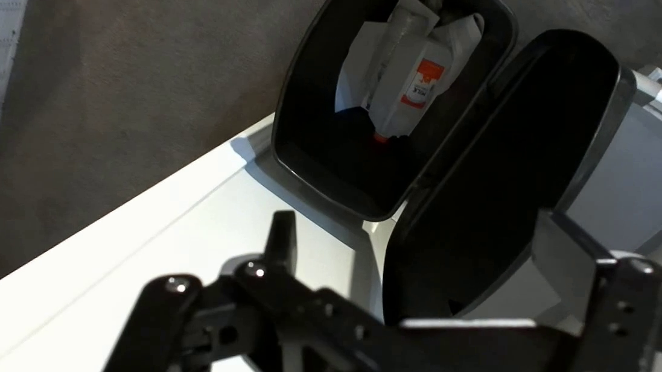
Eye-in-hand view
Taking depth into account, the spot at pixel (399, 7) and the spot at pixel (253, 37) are 0.44 m apart.
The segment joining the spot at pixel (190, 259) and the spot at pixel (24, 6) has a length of 1.28 m.
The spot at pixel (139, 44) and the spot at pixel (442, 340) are 1.44 m apart.
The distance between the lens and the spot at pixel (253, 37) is 1.24 m.
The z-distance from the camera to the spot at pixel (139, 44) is 1.33 m.
